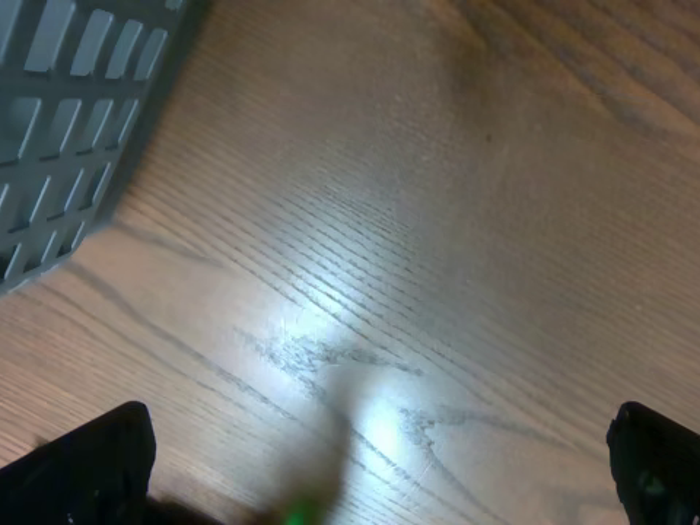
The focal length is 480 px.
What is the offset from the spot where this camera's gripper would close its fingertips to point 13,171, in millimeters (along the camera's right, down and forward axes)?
(-133, -69, 92)

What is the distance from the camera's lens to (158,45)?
0.231 meters

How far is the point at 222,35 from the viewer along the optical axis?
272 millimetres

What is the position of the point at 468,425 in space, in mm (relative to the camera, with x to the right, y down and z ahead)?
(78, 106, 305)

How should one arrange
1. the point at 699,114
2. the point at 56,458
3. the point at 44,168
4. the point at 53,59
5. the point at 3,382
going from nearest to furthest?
the point at 56,458, the point at 53,59, the point at 44,168, the point at 699,114, the point at 3,382

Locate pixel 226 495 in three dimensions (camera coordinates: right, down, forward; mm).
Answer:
(-92, 174, 358)

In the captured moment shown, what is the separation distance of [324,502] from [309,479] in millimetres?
22

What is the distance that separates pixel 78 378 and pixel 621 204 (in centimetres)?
38.3

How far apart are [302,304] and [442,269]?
0.092m

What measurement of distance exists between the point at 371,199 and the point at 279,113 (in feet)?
0.238

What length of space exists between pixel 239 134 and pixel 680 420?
319mm

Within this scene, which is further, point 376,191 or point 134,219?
point 134,219

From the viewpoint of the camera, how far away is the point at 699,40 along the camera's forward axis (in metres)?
0.226

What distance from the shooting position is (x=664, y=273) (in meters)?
0.257

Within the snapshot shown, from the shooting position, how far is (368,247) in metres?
0.288

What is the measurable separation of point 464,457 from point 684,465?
0.264 meters

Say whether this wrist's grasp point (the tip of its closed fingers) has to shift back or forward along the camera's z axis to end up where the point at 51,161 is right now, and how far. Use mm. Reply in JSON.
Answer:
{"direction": "forward", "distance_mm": 110}

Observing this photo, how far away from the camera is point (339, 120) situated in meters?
0.271

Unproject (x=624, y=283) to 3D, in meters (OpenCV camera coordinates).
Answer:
(0.159, 0.012, 0.263)

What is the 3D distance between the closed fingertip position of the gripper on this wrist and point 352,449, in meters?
0.251

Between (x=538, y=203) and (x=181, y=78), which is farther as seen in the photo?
(x=181, y=78)

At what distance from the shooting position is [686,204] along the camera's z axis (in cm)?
24.6

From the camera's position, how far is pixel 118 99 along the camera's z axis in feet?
0.739

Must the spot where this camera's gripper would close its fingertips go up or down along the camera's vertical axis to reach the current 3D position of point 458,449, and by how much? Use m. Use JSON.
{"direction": "down", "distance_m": 0.091}

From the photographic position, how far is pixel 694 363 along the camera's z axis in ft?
0.874

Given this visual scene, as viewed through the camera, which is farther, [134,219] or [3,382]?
[3,382]

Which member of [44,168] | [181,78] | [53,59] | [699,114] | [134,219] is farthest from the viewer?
[134,219]
